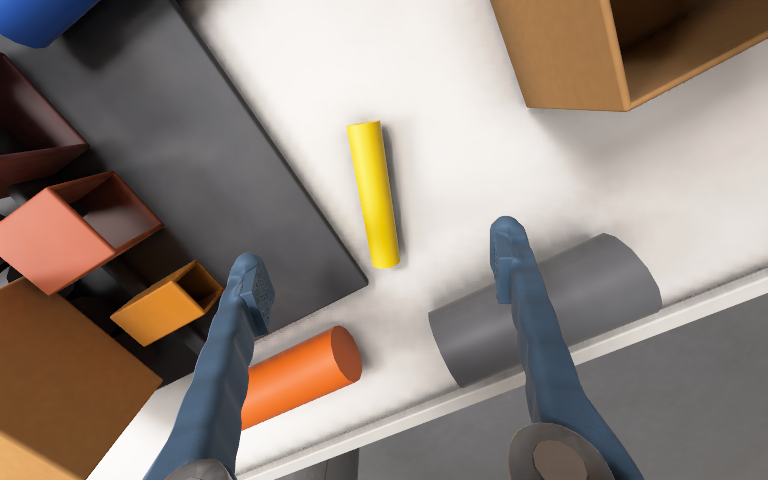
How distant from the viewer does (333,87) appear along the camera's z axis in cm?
19.5

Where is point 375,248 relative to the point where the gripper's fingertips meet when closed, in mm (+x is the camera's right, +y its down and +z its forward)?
(-3, -5, 43)

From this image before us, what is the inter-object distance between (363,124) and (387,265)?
0.10 m

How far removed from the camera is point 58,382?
180 millimetres

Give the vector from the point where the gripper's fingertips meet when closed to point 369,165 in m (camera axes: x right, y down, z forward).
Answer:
(-0.006, -0.058, 0.017)

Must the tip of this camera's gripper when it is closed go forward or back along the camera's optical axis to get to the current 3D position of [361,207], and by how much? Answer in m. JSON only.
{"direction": "forward", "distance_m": 0.039}

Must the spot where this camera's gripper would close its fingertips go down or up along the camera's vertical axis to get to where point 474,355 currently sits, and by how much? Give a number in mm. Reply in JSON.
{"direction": "down", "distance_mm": 69}

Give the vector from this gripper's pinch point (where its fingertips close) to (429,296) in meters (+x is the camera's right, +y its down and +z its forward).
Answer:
(0.042, 0.037, 0.085)

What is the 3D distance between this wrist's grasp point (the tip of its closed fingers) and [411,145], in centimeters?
8.5

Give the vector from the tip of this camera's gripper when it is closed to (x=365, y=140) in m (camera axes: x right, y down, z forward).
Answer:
(-0.008, -0.072, 0.011)

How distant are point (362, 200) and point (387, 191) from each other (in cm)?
1.8

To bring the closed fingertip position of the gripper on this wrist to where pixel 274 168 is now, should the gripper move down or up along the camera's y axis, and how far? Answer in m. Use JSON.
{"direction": "up", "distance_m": 0.058}

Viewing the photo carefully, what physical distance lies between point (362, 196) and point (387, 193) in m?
0.02

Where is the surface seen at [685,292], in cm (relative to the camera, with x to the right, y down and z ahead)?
(25.8, 4.5, 26.3)

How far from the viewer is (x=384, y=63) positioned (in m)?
0.19

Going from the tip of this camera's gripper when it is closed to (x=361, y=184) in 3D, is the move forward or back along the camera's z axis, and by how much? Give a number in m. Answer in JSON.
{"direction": "forward", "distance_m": 0.025}

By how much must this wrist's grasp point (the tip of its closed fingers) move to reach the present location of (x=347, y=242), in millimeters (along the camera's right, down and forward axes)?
(-25, -9, 63)

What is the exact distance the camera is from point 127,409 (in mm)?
204

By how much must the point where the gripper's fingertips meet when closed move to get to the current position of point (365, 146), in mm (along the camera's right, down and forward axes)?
(-8, -68, 12)

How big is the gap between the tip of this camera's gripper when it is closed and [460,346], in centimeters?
9.2
